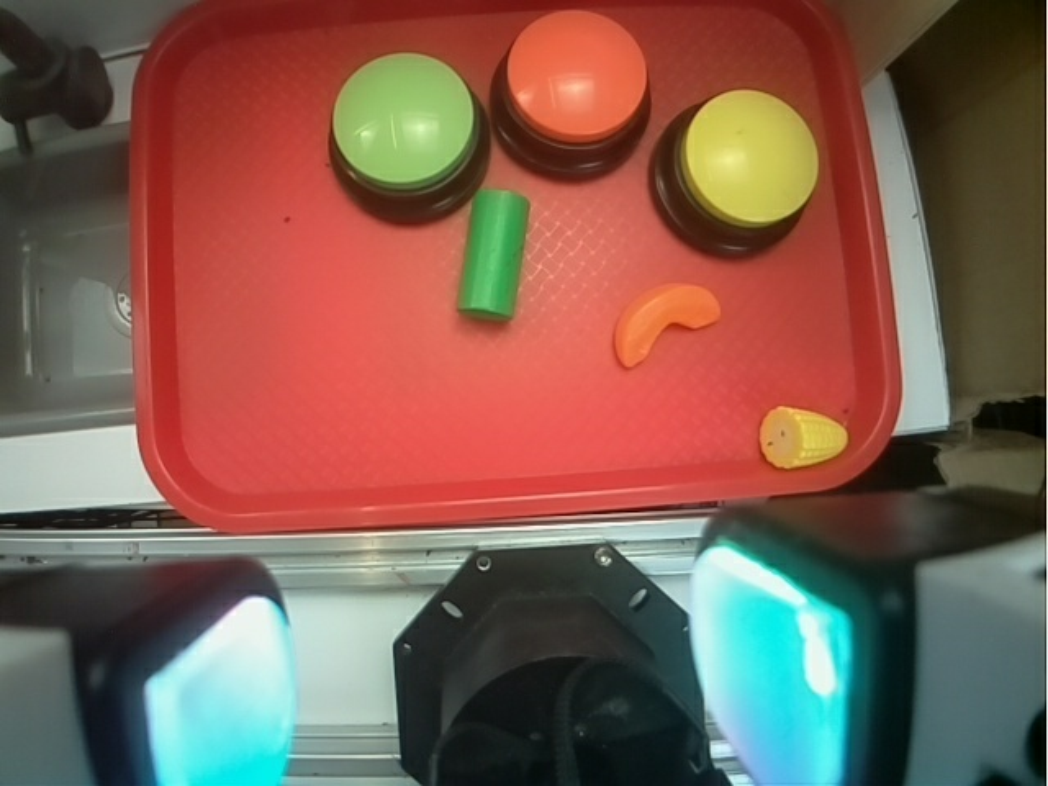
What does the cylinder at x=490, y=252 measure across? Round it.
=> The cylinder at x=490, y=252 is roughly 0.03 m across.
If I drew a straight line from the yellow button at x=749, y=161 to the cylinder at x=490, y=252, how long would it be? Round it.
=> The Euclidean distance from the yellow button at x=749, y=161 to the cylinder at x=490, y=252 measures 0.14 m.
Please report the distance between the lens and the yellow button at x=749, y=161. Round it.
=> From the viewpoint of this photo, the yellow button at x=749, y=161 is 0.27 m away.
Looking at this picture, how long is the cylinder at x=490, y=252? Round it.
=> The longest side of the cylinder at x=490, y=252 is approximately 0.06 m.
